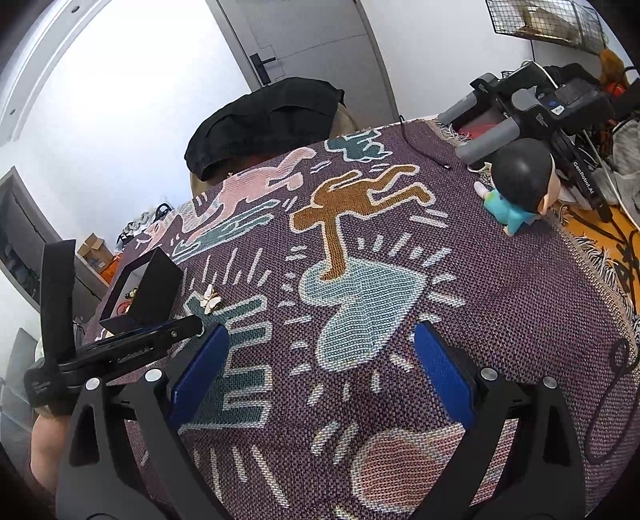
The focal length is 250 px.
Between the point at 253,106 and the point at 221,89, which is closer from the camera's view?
the point at 253,106

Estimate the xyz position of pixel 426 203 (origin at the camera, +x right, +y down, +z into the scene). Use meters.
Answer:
(0.117, -0.058, 0.251)

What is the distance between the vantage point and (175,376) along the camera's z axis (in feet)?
0.23

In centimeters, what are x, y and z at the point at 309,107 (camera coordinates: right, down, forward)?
(-2.7, -38.4, 55.5)

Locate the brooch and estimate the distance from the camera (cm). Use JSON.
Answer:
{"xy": [210, 300], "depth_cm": 25.9}

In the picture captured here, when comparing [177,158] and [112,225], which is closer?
[177,158]

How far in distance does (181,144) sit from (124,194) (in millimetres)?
747

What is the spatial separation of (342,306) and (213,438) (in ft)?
0.54

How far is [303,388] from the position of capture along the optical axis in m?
0.16

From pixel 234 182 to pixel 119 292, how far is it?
30.6 cm

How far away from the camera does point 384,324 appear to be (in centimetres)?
17.7

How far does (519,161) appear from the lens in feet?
0.45

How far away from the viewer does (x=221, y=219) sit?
0.41 meters

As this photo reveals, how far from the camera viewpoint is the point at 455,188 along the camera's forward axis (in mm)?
250

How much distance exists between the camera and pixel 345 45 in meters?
1.15

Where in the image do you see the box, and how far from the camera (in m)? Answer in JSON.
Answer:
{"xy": [154, 288], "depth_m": 0.266}

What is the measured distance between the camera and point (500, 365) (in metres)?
0.12

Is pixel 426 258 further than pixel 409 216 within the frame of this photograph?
No

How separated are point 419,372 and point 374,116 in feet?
5.88
